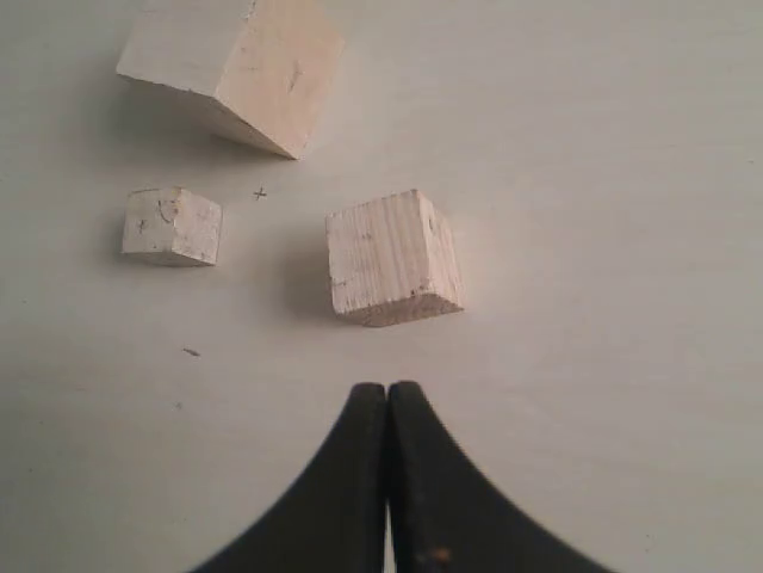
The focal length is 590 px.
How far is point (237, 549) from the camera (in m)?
0.07
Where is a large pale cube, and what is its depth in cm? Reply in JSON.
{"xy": [394, 267], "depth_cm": 26.7}
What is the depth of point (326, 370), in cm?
32.5
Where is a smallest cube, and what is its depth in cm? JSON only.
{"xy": [173, 226], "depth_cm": 34.4}
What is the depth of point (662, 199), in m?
0.27
